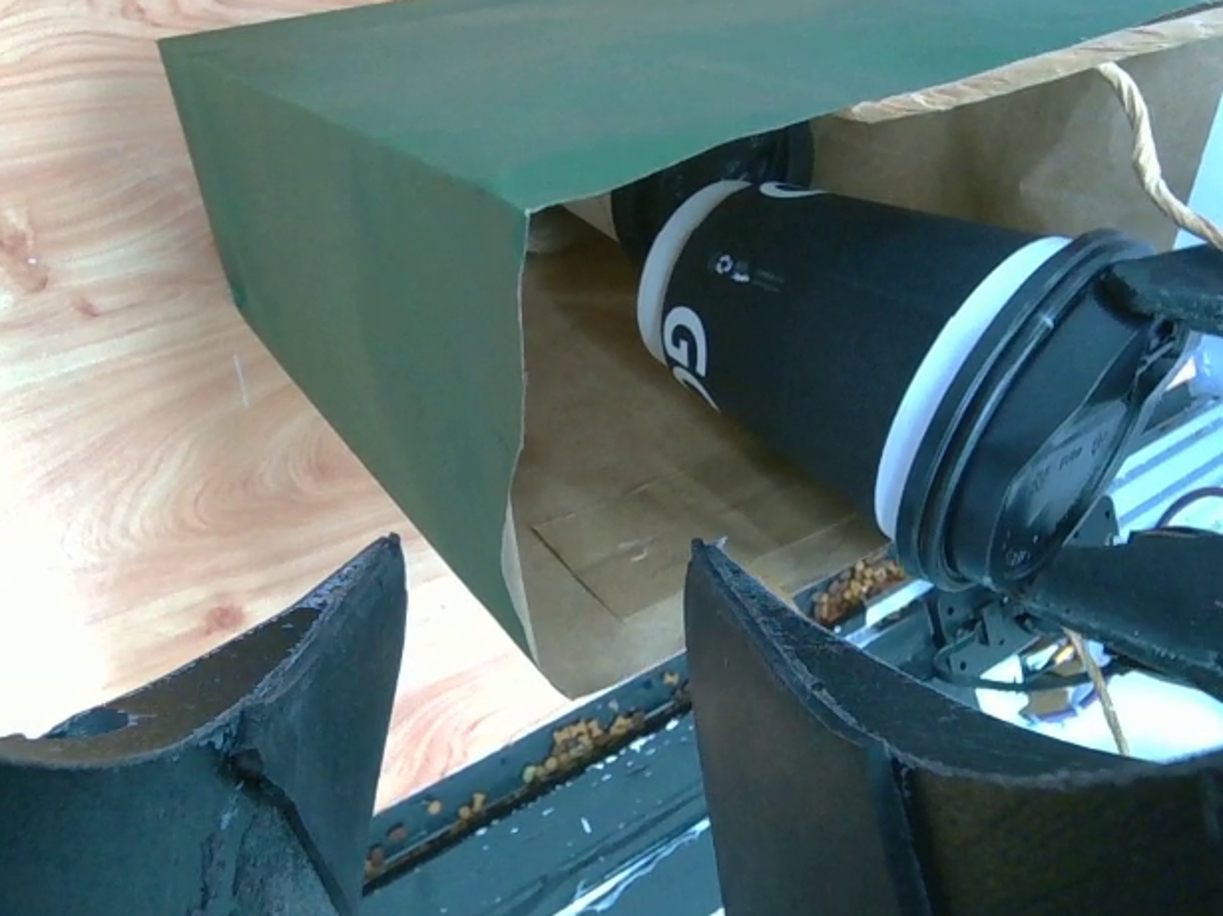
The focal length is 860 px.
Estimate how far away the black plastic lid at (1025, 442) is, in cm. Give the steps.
Actual span ≈ 8.4 cm
Edges: (939, 587), (1144, 245)
Span in the image = √((1144 − 939)² + (587 − 245)²) = 399 px
Distance from the camera = focal length × actual span / span in the image = 860 × 8.4 / 399 = 18.1 cm
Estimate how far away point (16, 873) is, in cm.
4.4
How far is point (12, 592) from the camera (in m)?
0.341
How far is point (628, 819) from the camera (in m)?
0.468
